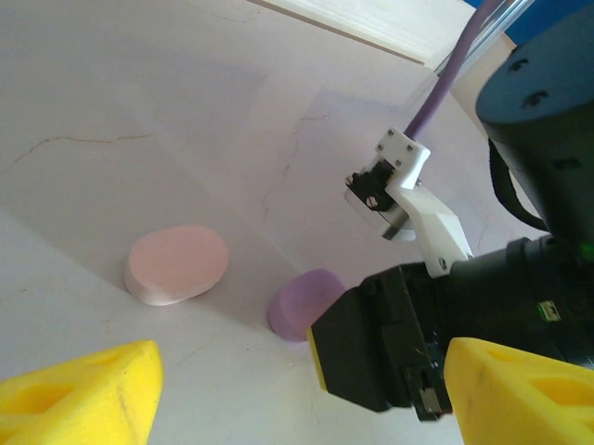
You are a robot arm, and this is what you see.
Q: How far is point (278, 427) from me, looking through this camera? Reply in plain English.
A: The distance between the lens and point (278, 427) is 20.8 cm.
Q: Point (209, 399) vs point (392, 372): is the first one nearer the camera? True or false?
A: false
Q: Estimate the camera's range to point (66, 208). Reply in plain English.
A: Point (66, 208) has a depth from the camera of 21.7 cm.
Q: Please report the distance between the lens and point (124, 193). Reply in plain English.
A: The z-distance from the camera to point (124, 193) is 24.2 cm.
